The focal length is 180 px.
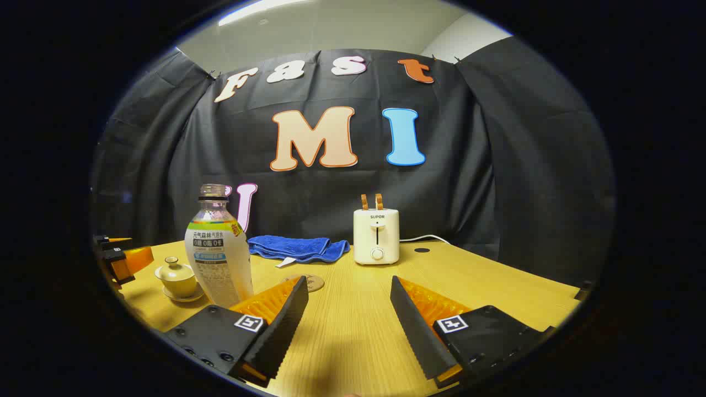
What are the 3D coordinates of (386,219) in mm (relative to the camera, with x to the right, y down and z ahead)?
(93, 56, 501)

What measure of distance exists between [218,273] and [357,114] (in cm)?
87.1

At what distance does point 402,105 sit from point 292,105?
586 mm

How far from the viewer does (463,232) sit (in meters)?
0.82

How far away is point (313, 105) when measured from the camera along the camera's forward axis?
0.75 m

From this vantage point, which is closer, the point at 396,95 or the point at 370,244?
the point at 370,244

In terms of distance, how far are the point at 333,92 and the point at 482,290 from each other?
1.07m

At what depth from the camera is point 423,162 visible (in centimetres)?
78.8

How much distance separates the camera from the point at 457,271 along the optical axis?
37.5 cm

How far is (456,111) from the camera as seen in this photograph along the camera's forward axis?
752 millimetres

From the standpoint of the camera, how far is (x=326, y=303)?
0.903ft

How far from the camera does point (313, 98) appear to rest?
2.473 feet

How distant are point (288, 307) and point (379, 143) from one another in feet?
2.65

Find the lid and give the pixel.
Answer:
(172, 268)

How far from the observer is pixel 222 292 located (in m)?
0.10

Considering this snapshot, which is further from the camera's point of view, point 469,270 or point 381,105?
point 381,105

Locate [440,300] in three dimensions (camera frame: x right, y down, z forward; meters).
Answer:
(0.062, 0.079, 0.096)
